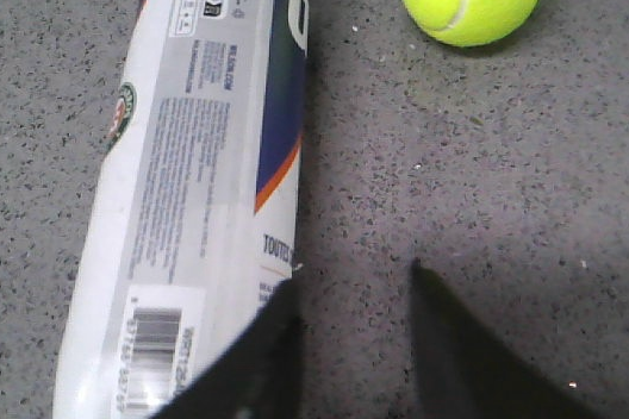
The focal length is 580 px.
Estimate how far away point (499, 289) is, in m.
0.241
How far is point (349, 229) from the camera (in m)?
0.255
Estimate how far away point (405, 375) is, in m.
0.227
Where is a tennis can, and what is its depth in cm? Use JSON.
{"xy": [190, 239], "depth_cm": 18.1}
